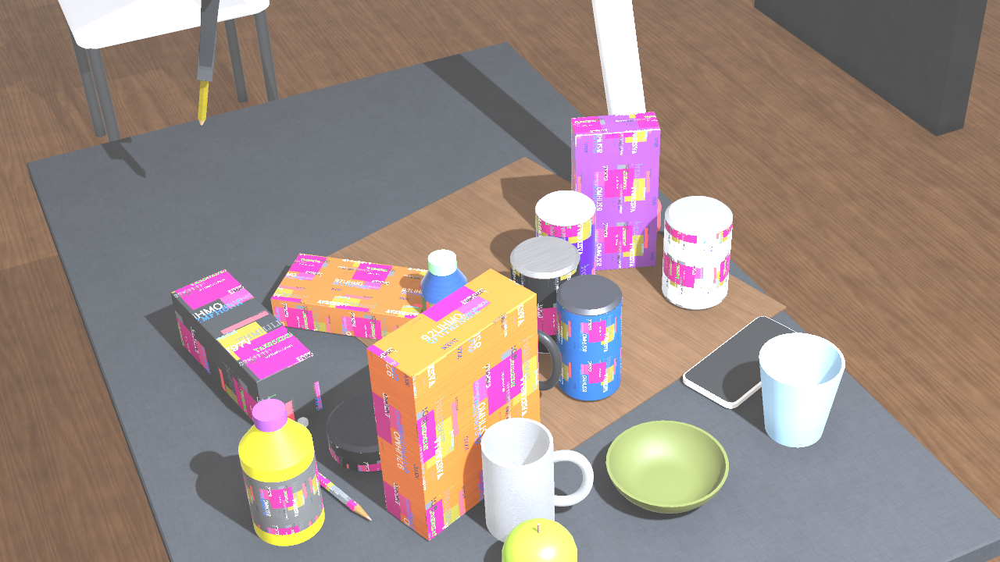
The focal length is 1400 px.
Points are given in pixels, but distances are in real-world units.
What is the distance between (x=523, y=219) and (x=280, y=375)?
43.9cm

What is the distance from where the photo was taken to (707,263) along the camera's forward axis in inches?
60.00

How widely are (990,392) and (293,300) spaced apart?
167.0cm

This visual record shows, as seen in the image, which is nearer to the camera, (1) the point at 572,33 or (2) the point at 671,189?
(2) the point at 671,189

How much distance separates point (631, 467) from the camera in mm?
1366

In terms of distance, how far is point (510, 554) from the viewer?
4.033 ft

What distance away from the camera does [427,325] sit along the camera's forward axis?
123.8 cm

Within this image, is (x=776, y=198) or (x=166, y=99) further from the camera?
(x=166, y=99)

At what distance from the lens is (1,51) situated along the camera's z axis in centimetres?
400.8

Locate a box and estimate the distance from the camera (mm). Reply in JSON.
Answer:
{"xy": [348, 297], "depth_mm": 1548}

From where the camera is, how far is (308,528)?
131.0 cm

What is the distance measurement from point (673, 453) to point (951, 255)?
189.0 cm

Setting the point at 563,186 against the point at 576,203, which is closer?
the point at 576,203

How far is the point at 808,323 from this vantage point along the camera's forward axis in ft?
9.512

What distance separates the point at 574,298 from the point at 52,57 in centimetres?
297.7

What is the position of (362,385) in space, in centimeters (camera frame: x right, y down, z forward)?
(-14.6, 11.1, 149.0)

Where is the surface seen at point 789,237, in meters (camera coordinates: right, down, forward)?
(0.651, -0.097, 3.143)

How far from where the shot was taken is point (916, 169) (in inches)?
131.60
